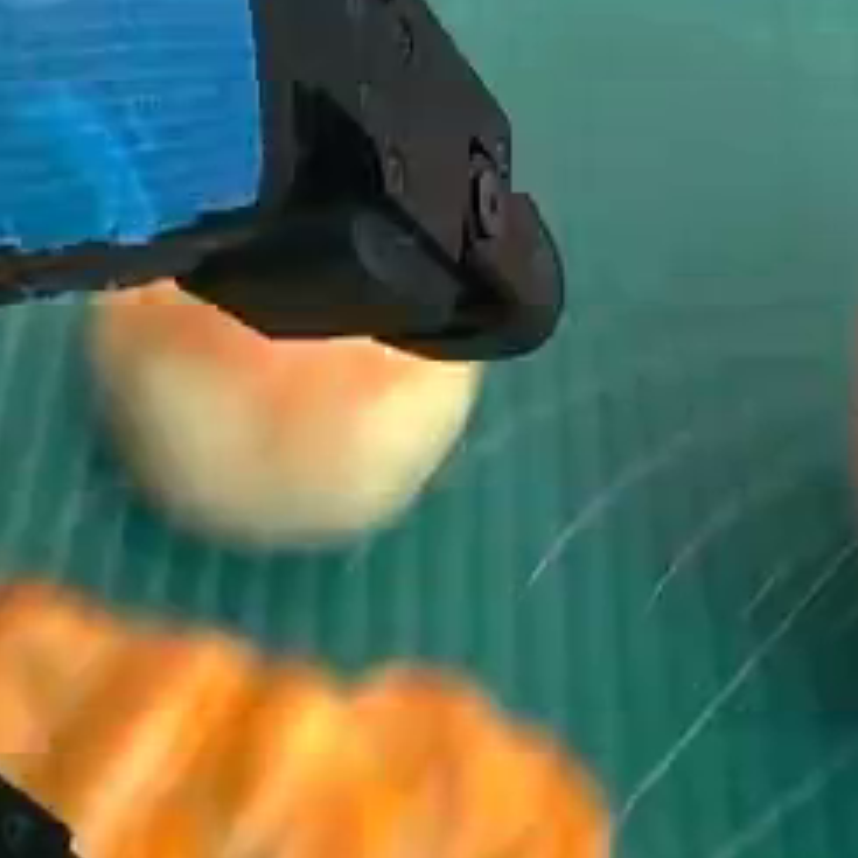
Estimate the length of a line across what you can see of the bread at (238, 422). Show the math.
Physical size ≈ 6.5 cm
Edges: (94, 384), (432, 474)
Size in the image = √((432 − 94)² + (474 − 384)²) = 350 px
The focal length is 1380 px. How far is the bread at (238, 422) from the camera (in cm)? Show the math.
Depth = focal length × physical size / size in the image = 1380 × 6.5 / 350 = 25.6 cm
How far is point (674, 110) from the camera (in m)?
0.360
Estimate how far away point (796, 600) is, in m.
0.275
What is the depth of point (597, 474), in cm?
28.8
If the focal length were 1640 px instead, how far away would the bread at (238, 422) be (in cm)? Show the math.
Depth = focal length × physical size / size in the image = 1640 × 6.5 / 350 = 30.5 cm
